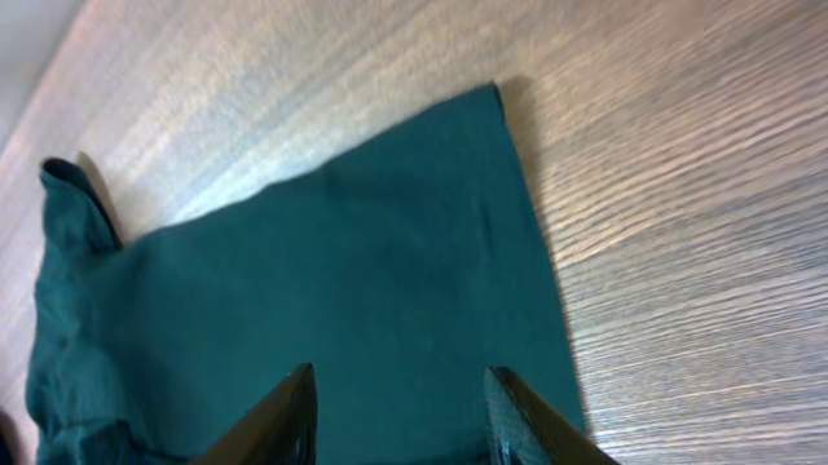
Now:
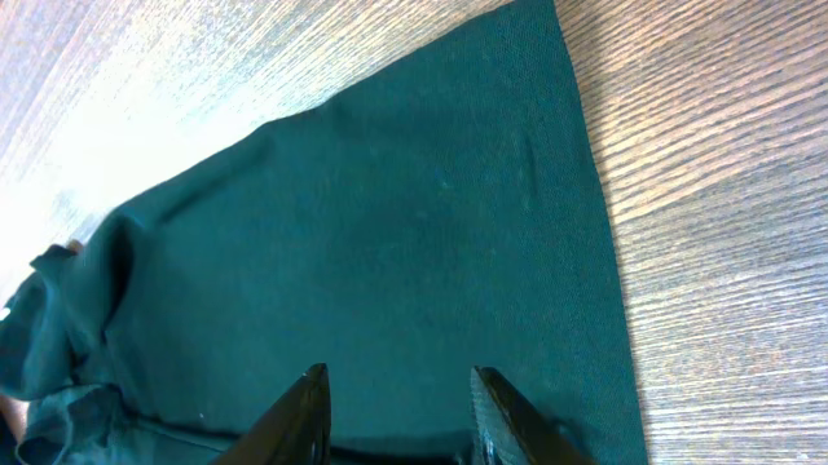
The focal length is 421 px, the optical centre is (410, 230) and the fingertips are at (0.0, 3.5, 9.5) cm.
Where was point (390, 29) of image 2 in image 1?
[373, 108]
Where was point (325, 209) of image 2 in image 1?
[318, 257]
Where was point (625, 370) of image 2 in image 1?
[572, 396]
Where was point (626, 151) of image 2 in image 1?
[563, 209]
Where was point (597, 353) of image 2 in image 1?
[548, 382]
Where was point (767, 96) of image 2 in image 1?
[664, 167]
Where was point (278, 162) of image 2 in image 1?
[279, 215]
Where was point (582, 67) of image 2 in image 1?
[524, 142]
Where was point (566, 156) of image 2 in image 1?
[514, 215]
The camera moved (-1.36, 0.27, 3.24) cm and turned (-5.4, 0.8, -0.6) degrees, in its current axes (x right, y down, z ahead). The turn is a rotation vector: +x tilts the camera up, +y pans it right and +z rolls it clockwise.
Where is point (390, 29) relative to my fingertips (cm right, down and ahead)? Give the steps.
In image 1: (373, 108)
Lens distortion: small
Without the rotation = (373, 108) rotated by (5.4, -0.8, 0.6) degrees = (367, 63)
Disparity in y = 63 − 29 = 34 px
Pixels from centre = 63 − 230 = -167 px
Depth = (focal length × move down − pixels from centre × move ahead) ÷ disparity = (421 × 0.27 − (-167) × 3.24) ÷ 34 = (113.67 − (-541.08)) ÷ 34 = 654.75 ÷ 34 = 19.3 cm
Right of the camera = (x − centre x) × depth ÷ focal length = (390 − 410) × 19.3 ÷ 421 = -0.9 cm
Down from the camera = (y − centre y) × depth ÷ focal length = (29 − 230) × 19.3 ÷ 421 = -9.2 cm
Offset = (right, down, depth) − fingertips = (-0.9, -9.2, 19.3) − (0.0, 3.5, 9.5) = (-0.9, -12.7, 9.8) cm
Between the fingers? no
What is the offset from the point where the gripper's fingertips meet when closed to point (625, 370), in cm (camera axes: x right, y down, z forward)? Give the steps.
In image 1: (572, 396)
Lens distortion: small
Without the rotation = (572, 396) rotated by (5.4, -0.8, 0.6) degrees = (559, 353)
Disparity in x = 559 − 625 = -66 px
Pixels from centre = 559 − 410 = 149 px
Depth = (focal length × move right − pixels from centre × move ahead) ÷ disparity = (421 × (-1.36) − 149 × 3.24) ÷ (-66) = (-572.56 − 482.76) ÷ (-66) = -1055.32 ÷ (-66) = 16.0 cm
Right of the camera = (x − centre x) × depth ÷ focal length = (625 − 410) × 16.0 ÷ 421 = 8.2 cm
Down from the camera = (y − centre y) × depth ÷ focal length = (370 − 230) × 16.0 ÷ 421 = 5.3 cm
Offset = (right, down, depth) − fingertips = (8.2, 5.3, 16.0) − (0.0, 3.5, 9.5) = (8.2, 1.8, 6.5) cm
Between the fingers? no
